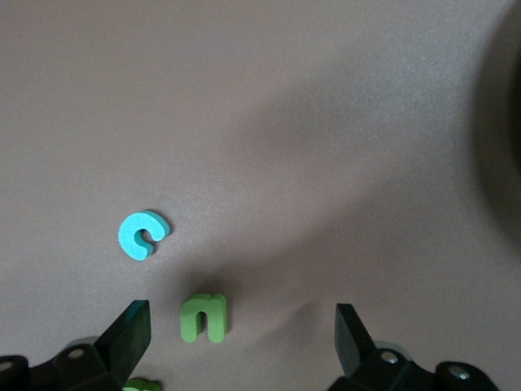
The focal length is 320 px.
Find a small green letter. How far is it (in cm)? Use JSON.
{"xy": [201, 303], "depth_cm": 16.4}
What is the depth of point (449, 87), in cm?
16.1
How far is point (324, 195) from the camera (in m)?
0.166
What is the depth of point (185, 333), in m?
0.166
